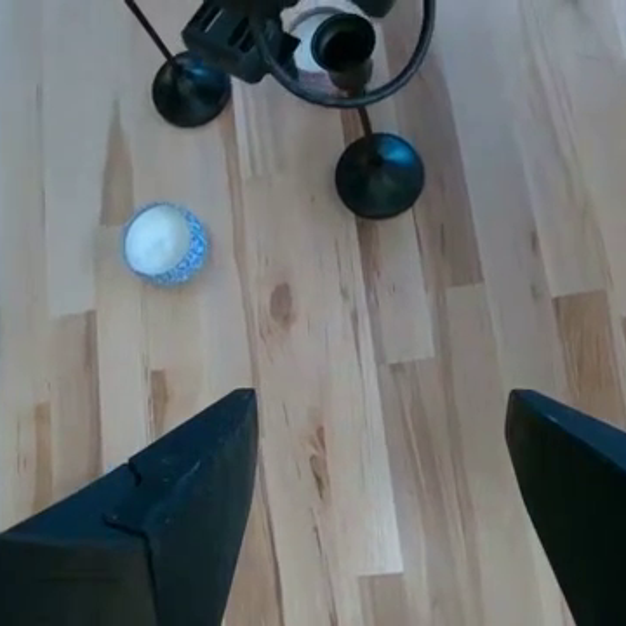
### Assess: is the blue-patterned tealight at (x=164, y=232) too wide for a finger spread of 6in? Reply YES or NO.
NO

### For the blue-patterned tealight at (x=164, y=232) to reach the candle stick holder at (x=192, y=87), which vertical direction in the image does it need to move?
Up

